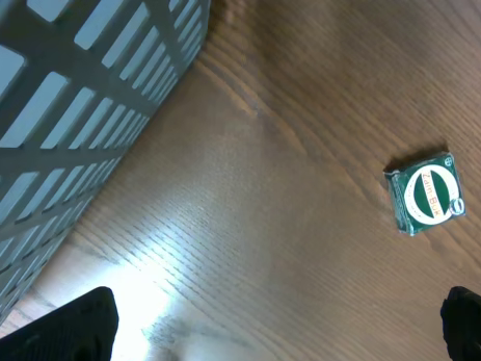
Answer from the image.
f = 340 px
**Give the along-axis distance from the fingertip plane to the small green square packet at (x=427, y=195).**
21.1 cm.

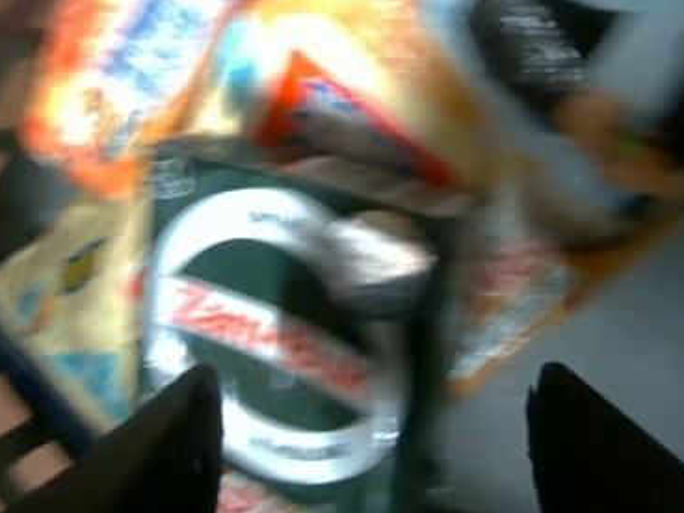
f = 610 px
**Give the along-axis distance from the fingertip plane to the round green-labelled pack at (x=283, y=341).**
1.7 cm.

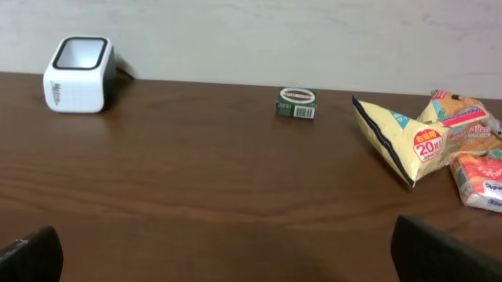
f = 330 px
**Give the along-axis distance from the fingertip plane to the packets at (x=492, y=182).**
23.7 cm.

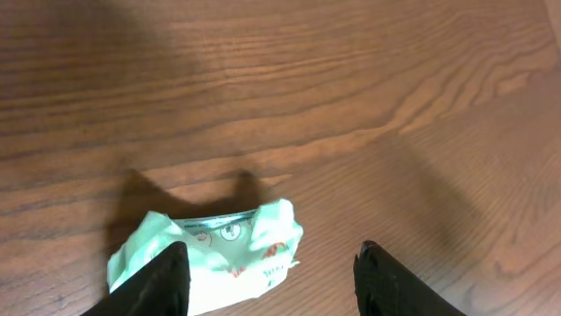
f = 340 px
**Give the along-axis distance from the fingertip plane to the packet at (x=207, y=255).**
5.7 cm.

